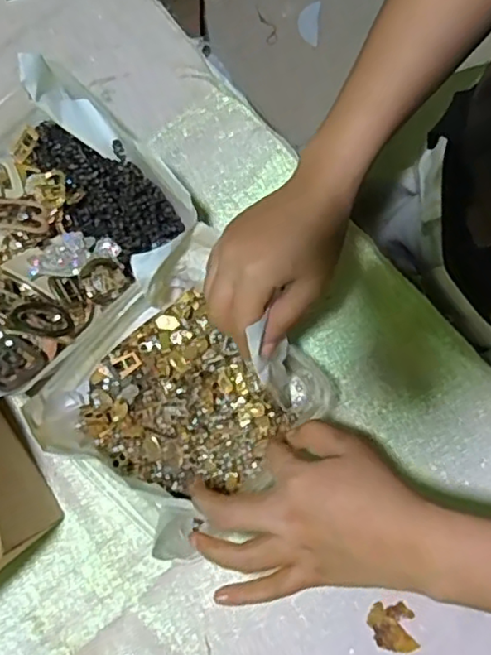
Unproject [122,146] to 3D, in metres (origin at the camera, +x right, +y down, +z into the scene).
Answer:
(-0.101, -0.149, 0.497)

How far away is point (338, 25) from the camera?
1259 millimetres

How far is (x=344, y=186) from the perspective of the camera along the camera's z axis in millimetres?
368

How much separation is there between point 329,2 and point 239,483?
1129mm

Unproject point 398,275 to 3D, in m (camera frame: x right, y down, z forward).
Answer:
(0.127, -0.044, 0.512)

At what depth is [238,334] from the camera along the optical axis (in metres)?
0.380

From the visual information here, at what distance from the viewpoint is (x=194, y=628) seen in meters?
0.508

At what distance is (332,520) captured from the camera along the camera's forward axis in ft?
1.223

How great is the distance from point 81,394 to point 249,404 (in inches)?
5.06

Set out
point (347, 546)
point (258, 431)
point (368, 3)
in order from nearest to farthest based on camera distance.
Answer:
point (347, 546)
point (258, 431)
point (368, 3)

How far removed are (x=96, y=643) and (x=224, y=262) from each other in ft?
1.051

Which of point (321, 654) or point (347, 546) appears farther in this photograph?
point (321, 654)

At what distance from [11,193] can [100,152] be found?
8.2 centimetres

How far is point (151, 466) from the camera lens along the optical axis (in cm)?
47.6

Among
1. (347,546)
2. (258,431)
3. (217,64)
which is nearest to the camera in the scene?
(347,546)

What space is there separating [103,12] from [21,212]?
20.9cm

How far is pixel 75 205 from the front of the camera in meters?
0.507

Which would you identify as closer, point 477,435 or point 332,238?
point 332,238

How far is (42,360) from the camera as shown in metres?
0.458

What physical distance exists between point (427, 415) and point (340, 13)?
3.446 feet

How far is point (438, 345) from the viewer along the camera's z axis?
1.675 feet

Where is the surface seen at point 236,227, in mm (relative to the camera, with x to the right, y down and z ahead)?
(-6, -64, 387)

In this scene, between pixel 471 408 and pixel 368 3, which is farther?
pixel 368 3
